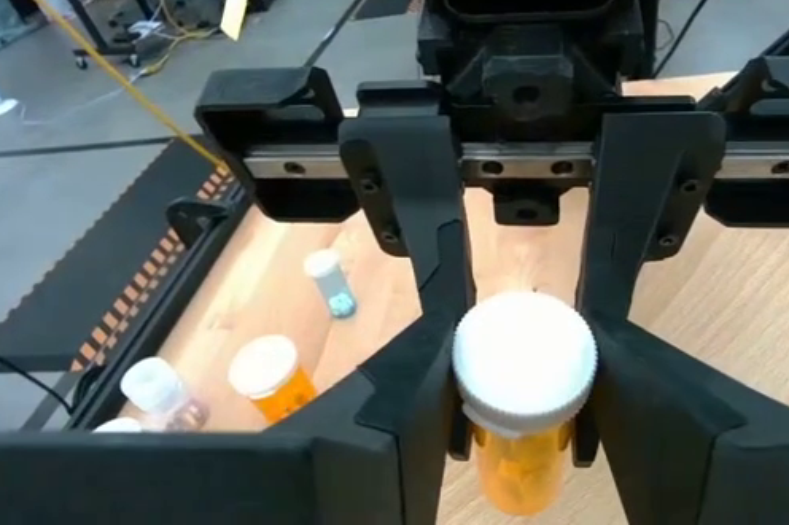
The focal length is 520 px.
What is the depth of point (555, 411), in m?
0.09
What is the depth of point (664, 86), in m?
0.66
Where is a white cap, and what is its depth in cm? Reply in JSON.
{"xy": [524, 347], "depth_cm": 9.2}
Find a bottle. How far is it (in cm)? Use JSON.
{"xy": [153, 387], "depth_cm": 35.7}
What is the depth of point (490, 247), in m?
0.49
